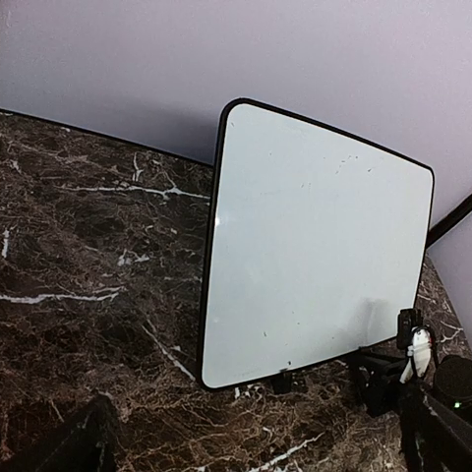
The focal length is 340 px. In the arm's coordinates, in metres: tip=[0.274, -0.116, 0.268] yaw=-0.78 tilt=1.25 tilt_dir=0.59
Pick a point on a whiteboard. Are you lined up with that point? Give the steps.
Whiteboard: at (318, 225)
Spot straight below the gripper: (119, 462)
Gap right in the picture: about 0.140 m
Gap up in the picture: about 0.247 m
Picture right, in the arm's axes = (cos(yaw), sin(yaw)) = (cos(-0.78), sin(-0.78)) = (0.711, -0.703)
Picture up, in the arm's axes = (-sin(yaw), cos(yaw)) = (0.703, 0.711)
Move = gap right * picture right + gap up * picture up = 0.140 * (0.711, -0.703) + 0.247 * (0.703, 0.711) = (0.273, 0.077) m
Goal = tip + move = (0.274, -0.116) + (0.273, 0.077) = (0.547, -0.039) m
Length of the move = sqrt(0.273^2 + 0.077^2) = 0.284 m
Lined up (within 0.02 m)? 0.284 >= 0.02, so no
